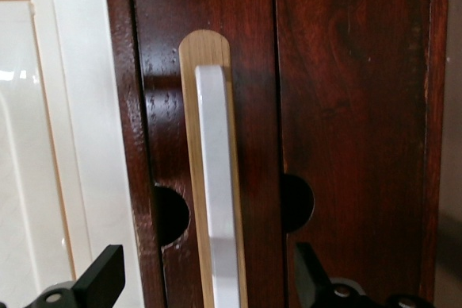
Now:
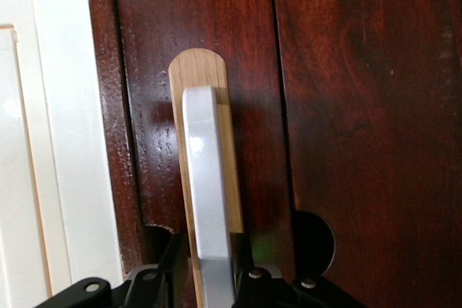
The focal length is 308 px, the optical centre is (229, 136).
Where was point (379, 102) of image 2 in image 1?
[358, 84]
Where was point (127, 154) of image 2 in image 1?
[140, 123]
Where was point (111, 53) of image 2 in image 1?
[125, 30]
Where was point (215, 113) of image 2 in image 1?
[225, 91]
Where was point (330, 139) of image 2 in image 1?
[315, 114]
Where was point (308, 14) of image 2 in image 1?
[303, 4]
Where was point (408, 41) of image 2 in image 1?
[384, 33]
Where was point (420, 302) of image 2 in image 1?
[377, 247]
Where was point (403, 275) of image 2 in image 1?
[366, 226]
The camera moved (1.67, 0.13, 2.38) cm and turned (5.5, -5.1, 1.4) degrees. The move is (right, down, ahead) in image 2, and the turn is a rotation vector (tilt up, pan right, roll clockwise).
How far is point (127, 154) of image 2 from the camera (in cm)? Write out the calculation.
Match in image 1: (140, 123)
Lens distortion: small
Corrected for the turn = (140, 123) rotated by (-5.5, 5.1, -1.4) degrees = (169, 154)
Disparity in x = 169 - 127 = 42 px
Pixels from centre = 169 - 229 = -60 px
Depth = (focal length * move right - pixels from centre * move ahead) / disparity = (308 * 1.67 - (-60) * 2.38) / 42 = (514.36 - (-142.8)) / 42 = 657.16 / 42 = 15.6 cm
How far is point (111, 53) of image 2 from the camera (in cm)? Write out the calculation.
Match in image 1: (125, 30)
Lens distortion: small
Corrected for the turn = (125, 30) rotated by (-5.5, 5.1, -1.4) degrees = (155, 66)
Disparity in x = 155 - 111 = 44 px
Pixels from centre = 155 - 229 = -74 px
Depth = (focal length * move right - pixels from centre * move ahead) / disparity = (308 * 1.67 - (-74) * 2.38) / 44 = (514.36 - (-176.12)) / 44 = 690.48 / 44 = 15.7 cm
